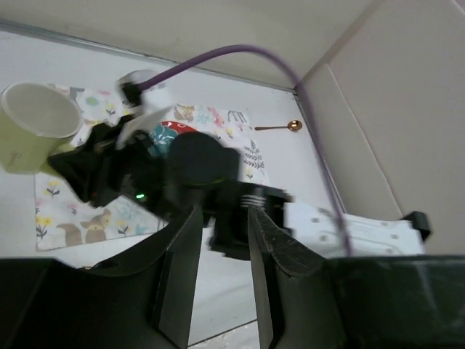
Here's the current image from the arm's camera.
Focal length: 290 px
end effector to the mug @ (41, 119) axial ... 21.2 cm
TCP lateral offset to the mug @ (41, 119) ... left: 24.7 cm
